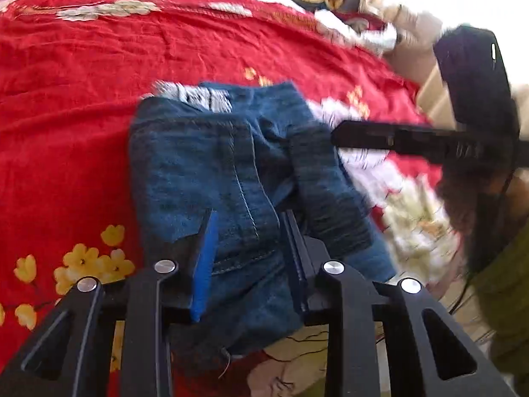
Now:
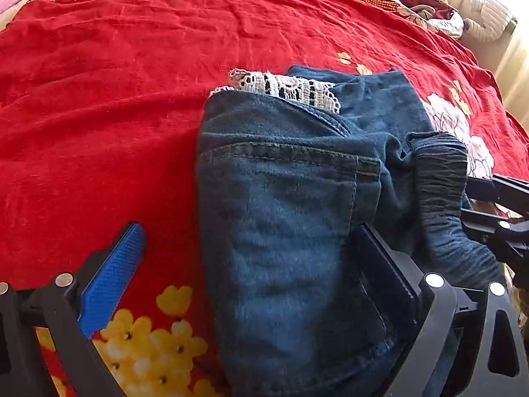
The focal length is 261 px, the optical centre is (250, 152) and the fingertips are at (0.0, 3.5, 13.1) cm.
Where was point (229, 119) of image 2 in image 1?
[148, 114]
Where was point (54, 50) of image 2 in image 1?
[22, 67]
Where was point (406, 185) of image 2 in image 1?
[281, 150]
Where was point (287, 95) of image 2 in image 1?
[192, 100]
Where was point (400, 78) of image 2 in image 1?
[288, 88]
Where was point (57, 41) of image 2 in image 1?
[24, 59]
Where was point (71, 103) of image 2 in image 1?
[38, 110]
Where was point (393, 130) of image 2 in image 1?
[275, 124]
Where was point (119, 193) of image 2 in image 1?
[76, 170]
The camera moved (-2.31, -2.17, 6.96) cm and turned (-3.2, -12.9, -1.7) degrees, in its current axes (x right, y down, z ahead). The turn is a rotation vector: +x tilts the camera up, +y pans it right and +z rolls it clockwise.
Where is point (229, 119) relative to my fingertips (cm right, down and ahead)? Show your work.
Match in image 1: (148, 114)
Lens distortion: too large to triangulate
Estimated depth ≈ 12.1 cm
Right of the camera = (x - centre x) · depth / focal length = (229 - 250) · 12.1 / 261 = -1.0 cm
Down from the camera = (y - centre y) · depth / focal length = (119 - 152) · 12.1 / 261 = -1.5 cm
Offset = (right, down, depth) - fingertips = (-1.0, -1.5, 12.1) - (0.0, 3.5, 13.1) = (-1.0, -5.0, -1.0) cm
Is that point where the fingertips would close? no
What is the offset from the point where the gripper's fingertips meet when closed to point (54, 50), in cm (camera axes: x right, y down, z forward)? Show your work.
Match in image 1: (22, 67)
Lens distortion: too large to triangulate
Estimated depth ≈ 19.0 cm
Right of the camera ≈ -19.5 cm
Down from the camera ≈ -10.1 cm
Offset = (right, down, depth) - fingertips = (-19.5, -10.1, 19.0) - (0.0, 3.5, 13.1) = (-19.5, -13.6, 5.9) cm
Is that point where the fingertips would close? no
